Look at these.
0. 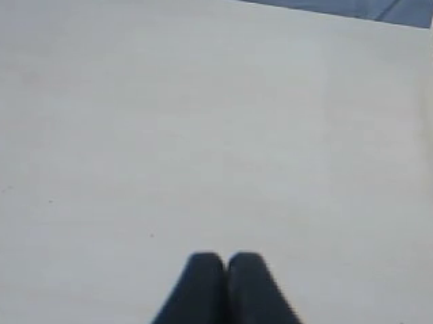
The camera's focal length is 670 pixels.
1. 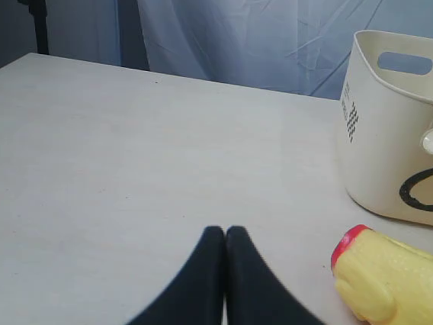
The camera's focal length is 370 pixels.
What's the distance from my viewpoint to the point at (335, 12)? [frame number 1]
75.7 centimetres
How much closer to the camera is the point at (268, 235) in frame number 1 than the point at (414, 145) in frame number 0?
12.3 centimetres
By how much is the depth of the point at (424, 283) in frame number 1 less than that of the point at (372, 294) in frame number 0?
12.1 centimetres
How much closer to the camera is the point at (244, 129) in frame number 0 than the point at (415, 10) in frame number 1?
23.7 centimetres
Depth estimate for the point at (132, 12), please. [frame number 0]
64.0 centimetres
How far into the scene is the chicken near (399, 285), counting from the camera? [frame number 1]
26.2 centimetres
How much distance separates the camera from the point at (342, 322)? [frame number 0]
35.8 centimetres
